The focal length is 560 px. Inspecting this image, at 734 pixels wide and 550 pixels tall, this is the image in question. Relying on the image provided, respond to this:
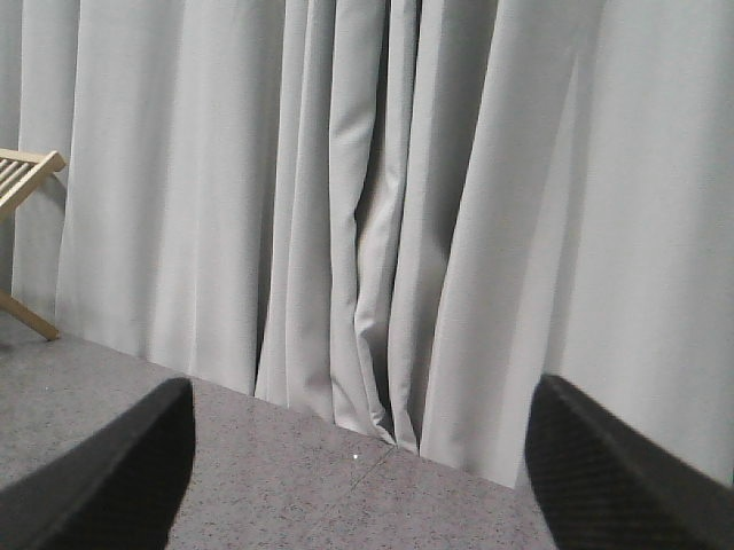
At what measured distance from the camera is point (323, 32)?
61.0 cm

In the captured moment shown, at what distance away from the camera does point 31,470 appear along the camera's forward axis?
20.52 inches

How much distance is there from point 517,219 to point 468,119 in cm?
11.6

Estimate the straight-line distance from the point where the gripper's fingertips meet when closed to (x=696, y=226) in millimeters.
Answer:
464

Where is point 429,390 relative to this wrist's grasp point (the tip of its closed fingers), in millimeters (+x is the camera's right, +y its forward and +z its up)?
(64, 496, -108)

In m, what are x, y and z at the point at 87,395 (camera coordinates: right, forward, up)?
(-0.341, 0.682, -0.161)

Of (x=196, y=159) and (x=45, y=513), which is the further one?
(x=196, y=159)

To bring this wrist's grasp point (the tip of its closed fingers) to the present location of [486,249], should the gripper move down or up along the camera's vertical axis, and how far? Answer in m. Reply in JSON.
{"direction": "up", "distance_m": 0.046}

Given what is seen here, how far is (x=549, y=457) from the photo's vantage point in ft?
0.346

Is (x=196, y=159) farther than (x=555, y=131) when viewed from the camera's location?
Yes

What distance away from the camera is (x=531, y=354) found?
1.929ft

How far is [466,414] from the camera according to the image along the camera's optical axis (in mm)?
611

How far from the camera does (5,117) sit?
34.25 inches

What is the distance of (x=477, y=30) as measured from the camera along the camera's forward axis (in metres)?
0.570

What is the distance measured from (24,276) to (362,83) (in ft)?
2.148

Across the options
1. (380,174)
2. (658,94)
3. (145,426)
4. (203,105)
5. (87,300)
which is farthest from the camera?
(87,300)

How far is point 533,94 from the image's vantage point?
54.9 cm

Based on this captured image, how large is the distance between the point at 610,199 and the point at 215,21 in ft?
1.611

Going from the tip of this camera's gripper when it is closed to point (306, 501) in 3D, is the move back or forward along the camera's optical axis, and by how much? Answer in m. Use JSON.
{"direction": "forward", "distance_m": 0.407}

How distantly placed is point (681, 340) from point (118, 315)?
0.723m

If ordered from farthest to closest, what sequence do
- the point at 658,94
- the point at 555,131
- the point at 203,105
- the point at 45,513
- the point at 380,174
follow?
the point at 203,105
the point at 380,174
the point at 555,131
the point at 658,94
the point at 45,513

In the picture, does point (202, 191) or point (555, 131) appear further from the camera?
point (202, 191)

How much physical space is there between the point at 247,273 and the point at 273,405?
17.0 cm

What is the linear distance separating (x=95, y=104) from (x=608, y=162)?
0.660 metres

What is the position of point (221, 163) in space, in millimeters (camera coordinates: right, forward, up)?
(-185, 701, 124)

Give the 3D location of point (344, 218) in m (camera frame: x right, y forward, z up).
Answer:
(-0.029, 0.615, 0.049)

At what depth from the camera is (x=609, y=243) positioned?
542 mm
